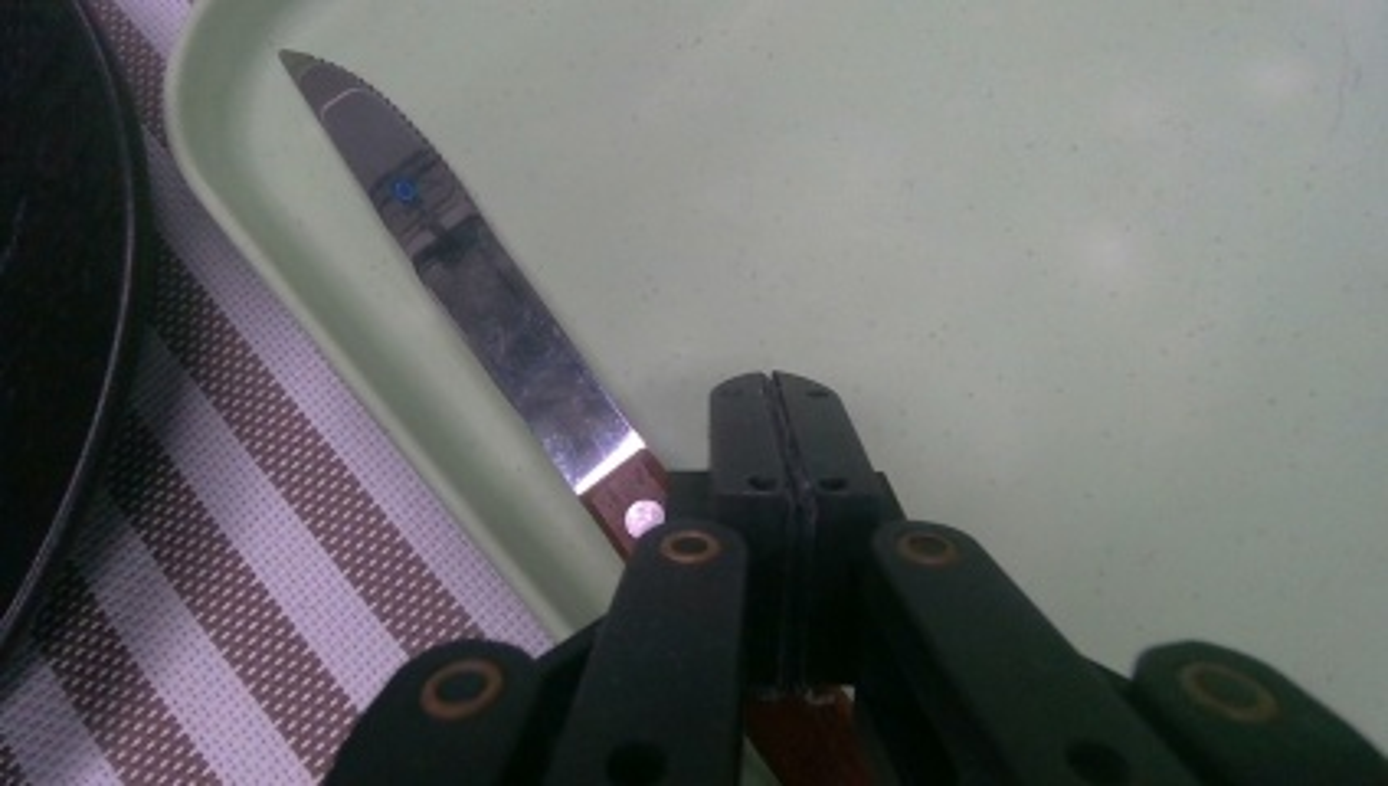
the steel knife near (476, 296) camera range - 0.121 meters
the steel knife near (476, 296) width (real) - 0.014 meters
